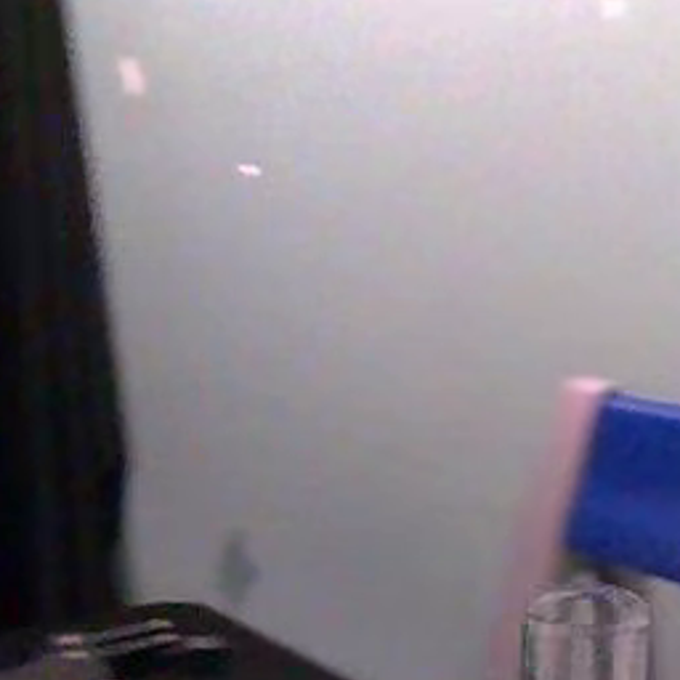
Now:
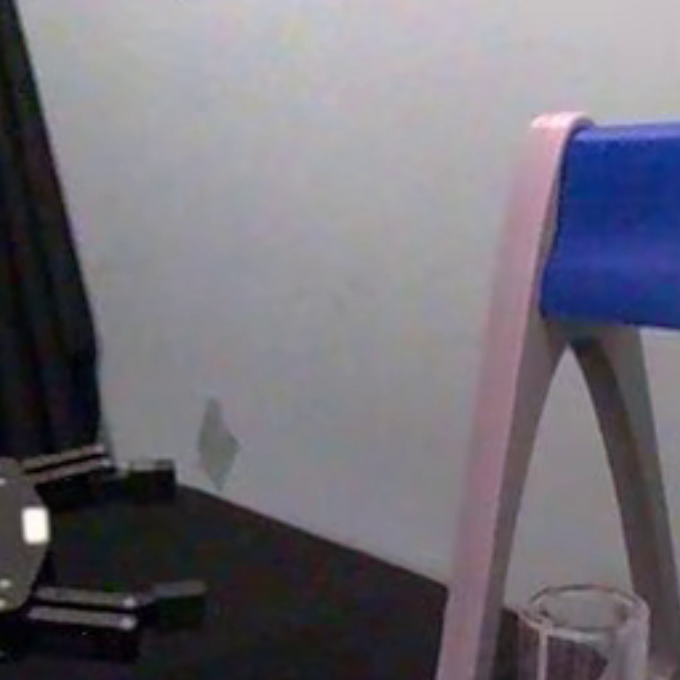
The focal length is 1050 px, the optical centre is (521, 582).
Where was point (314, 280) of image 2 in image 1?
[347, 441]
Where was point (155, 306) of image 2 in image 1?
[190, 438]
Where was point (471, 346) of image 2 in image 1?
[490, 523]
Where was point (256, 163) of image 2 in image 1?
[302, 331]
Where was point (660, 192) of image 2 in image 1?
[675, 466]
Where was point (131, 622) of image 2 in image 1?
out of view
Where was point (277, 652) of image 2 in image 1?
out of view
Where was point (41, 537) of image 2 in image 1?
out of view
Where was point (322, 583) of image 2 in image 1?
out of view
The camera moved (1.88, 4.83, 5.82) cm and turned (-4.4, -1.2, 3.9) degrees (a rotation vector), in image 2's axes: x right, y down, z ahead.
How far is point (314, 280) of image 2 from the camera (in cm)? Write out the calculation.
In image 1: (347, 441)
Lens distortion: small
Without the rotation = (347, 441) rotated by (4.4, 1.2, -3.9) degrees = (355, 370)
Disparity in y = 370 - 280 = 90 px
Pixels from centre = 370 - 582 = -212 px
Depth = (focal length × move down - pixels from centre × move ahead) / disparity = (1050 × 4.83 - (-212) × 5.82) / 90 = (5071.5 - (-1233.84)) / 90 = 6305.34 / 90 = 70.1 cm
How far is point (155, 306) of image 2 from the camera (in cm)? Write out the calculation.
In image 1: (190, 438)
Lens distortion: small
Without the rotation = (190, 438) rotated by (4.4, 1.2, -3.9) degrees = (198, 378)
Disparity in y = 378 - 306 = 72 px
Pixels from centre = 378 - 582 = -204 px
Depth = (focal length × move down - pixels from centre × move ahead) / disparity = (1050 × 4.83 - (-204) × 5.82) / 72 = (5071.5 - (-1187.28)) / 72 = 6258.78 / 72 = 86.9 cm
